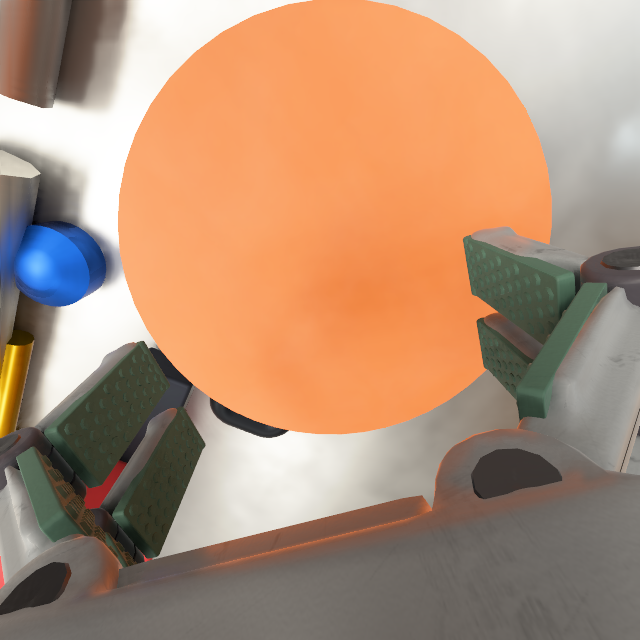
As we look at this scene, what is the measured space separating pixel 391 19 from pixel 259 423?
9.77 inches

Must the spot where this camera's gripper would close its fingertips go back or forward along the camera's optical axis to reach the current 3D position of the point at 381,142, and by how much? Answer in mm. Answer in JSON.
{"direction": "forward", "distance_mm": 45}

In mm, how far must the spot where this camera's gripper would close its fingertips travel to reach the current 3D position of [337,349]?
91

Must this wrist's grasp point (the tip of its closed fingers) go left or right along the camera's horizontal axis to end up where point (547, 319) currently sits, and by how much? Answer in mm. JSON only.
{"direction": "right", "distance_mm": 51}

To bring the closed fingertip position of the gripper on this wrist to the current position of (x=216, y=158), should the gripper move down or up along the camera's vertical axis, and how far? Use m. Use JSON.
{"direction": "up", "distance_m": 0.092}

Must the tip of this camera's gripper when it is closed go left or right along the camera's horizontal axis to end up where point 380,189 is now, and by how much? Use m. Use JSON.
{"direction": "right", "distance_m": 0.032}

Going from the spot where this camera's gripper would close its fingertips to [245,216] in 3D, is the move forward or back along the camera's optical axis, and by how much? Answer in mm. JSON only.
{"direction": "forward", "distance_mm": 58}

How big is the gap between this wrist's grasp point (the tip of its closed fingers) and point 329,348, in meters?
0.090

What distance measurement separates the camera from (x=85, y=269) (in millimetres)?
297

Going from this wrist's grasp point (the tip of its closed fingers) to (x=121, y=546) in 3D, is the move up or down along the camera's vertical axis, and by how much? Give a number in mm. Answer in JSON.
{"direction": "down", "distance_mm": 44}

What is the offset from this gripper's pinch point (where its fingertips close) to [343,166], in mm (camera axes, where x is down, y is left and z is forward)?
(-89, -12, 49)

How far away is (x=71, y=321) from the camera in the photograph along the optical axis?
34.5cm

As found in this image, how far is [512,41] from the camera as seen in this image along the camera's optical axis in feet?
0.853

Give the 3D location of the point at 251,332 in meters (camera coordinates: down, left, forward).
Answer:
(0.008, 0.041, 0.214)

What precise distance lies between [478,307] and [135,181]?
199 mm

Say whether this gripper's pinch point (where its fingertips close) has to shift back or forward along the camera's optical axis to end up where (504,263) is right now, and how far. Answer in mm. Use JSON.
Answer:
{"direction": "back", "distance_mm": 38}

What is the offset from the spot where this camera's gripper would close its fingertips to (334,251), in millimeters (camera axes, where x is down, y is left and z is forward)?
(-49, -9, 66)

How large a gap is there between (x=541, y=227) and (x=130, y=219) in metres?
0.219

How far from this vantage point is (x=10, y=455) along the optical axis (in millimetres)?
77

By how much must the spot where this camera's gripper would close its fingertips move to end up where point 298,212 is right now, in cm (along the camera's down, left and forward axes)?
(-6.8, 1.1, 5.8)
